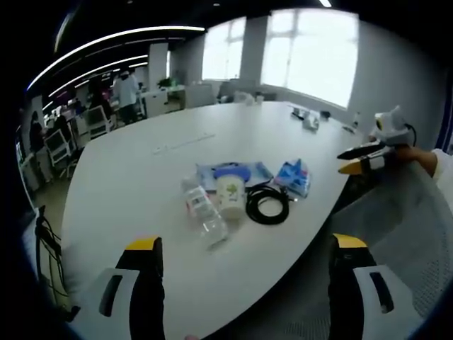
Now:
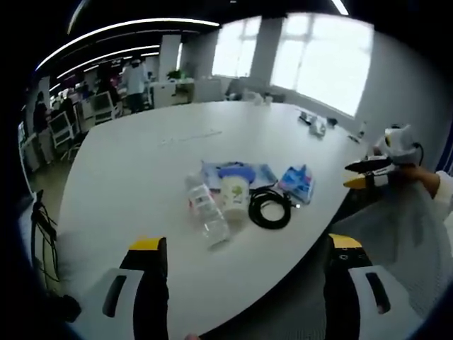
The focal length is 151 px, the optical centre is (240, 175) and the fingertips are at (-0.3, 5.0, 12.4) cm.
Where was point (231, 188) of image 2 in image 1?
[226, 187]
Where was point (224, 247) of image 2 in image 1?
[223, 246]
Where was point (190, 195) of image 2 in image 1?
[186, 197]
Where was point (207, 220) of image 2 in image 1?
[205, 220]
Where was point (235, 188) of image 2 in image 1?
[230, 187]
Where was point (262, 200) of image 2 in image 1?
[259, 197]
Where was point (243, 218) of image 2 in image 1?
[240, 216]
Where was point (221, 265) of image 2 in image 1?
[221, 264]
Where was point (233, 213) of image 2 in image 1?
[231, 212]
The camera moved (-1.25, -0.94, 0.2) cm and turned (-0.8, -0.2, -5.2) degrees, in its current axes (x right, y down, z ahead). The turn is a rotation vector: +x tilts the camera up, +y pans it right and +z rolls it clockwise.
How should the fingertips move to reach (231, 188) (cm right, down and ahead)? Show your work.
Same point in image 1: (226, 187)
Lens distortion: small
Corrected for the turn = (226, 187) rotated by (0.8, 0.2, 5.2) degrees = (226, 184)
Disparity in x = 226 − 231 = -5 px, too small to triangulate
Depth ≈ 31.7 cm
Right of the camera ≈ -1.9 cm
Down from the camera ≈ 2.9 cm
Offset = (right, down, depth) − fingertips = (-1.9, 2.9, 31.7) − (-0.3, 5.0, 12.4) = (-1.6, -2.1, 19.3) cm
Would the fingertips close on that exact spot? no
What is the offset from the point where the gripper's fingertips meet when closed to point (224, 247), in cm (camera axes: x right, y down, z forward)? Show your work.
Same point in image 1: (223, 246)
Lens distortion: small
Corrected for the turn = (223, 246) rotated by (0.8, 0.2, 5.2) degrees = (217, 242)
Disparity in x = 217 − 224 = -7 px, too small to triangulate
Depth ≈ 27.0 cm
Right of the camera ≈ -3.2 cm
Down from the camera ≈ 14.2 cm
Offset = (right, down, depth) − fingertips = (-3.2, 14.2, 27.0) − (-0.3, 5.0, 12.4) = (-2.9, 9.2, 14.6) cm
Would the fingertips close on that exact spot? no
